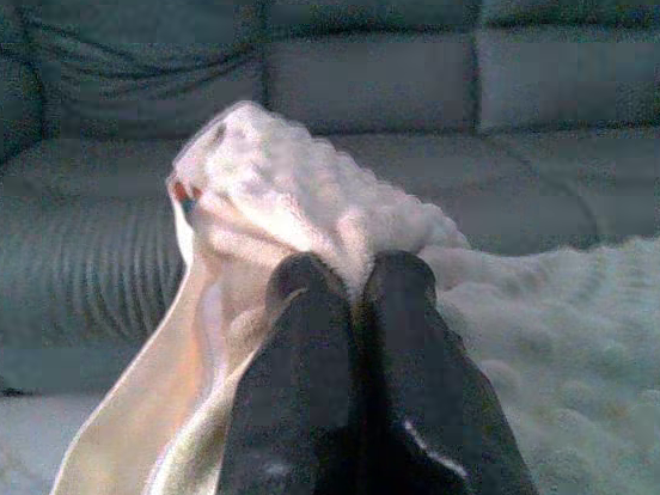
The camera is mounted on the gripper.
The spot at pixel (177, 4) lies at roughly 102 centimetres from the camera.
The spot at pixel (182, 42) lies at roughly 105 centimetres from the camera.
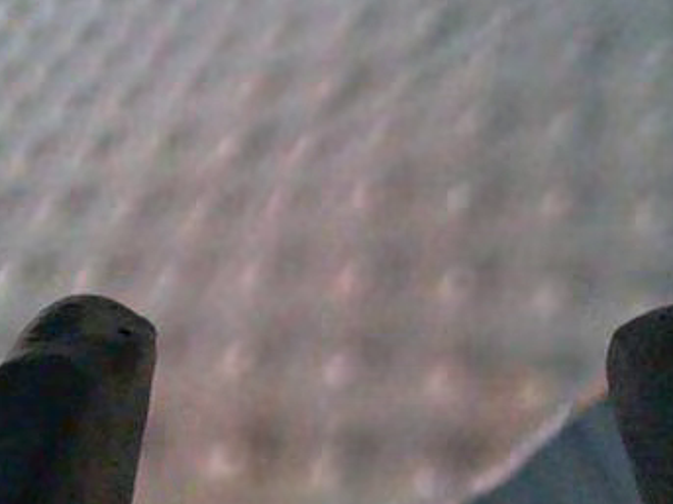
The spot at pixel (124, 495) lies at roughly 9 centimetres from the camera.
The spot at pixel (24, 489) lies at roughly 6 centimetres from the camera.
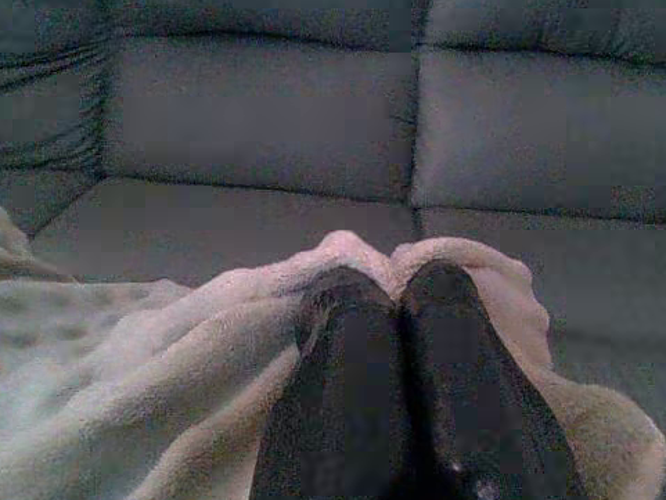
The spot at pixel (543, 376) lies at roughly 10 centimetres from the camera.
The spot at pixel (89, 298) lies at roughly 15 centimetres from the camera.
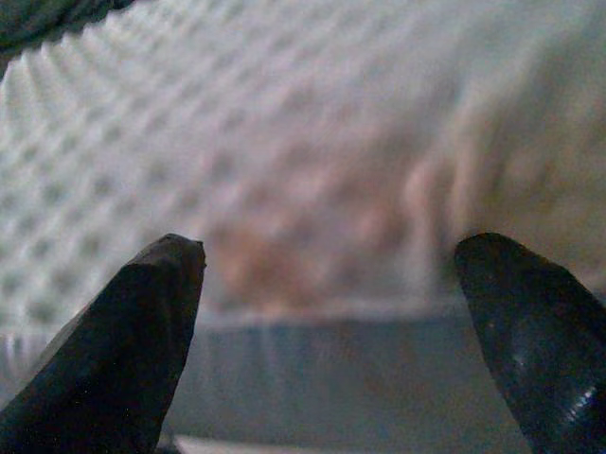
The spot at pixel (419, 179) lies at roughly 10 centimetres from the camera.
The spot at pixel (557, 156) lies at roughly 10 centimetres from the camera.
